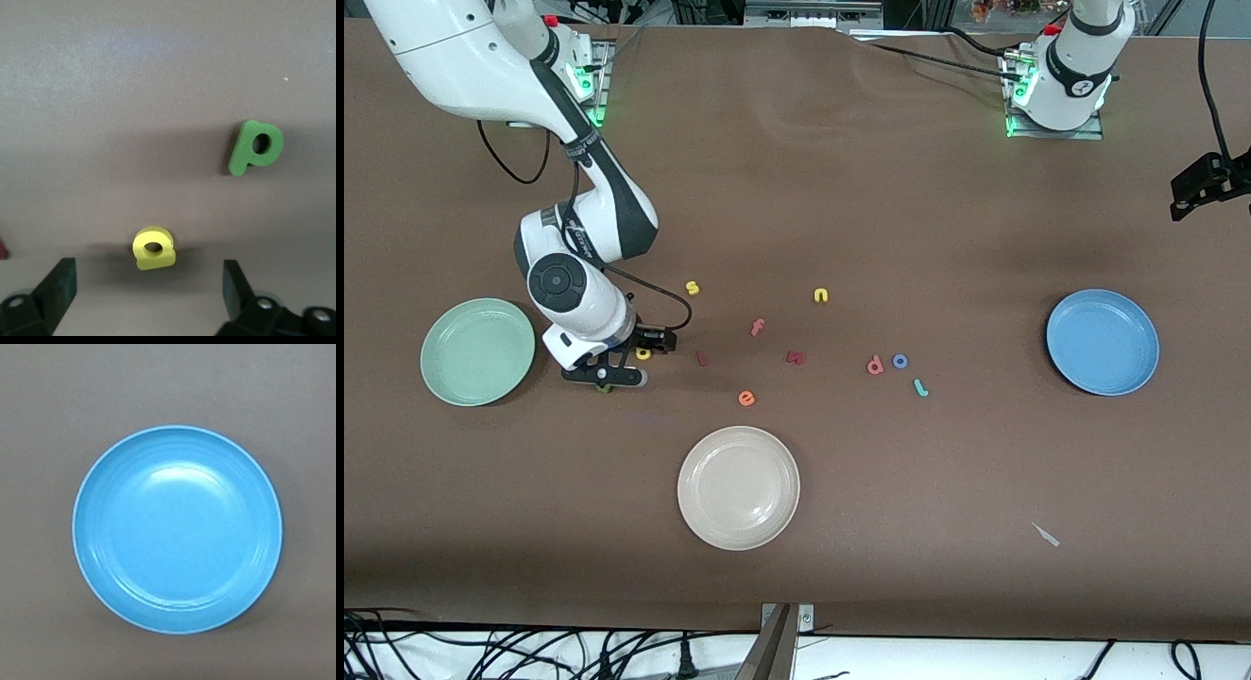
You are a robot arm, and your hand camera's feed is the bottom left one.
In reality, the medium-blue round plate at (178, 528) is 198 mm wide.
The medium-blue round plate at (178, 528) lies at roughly 553 mm from the camera.
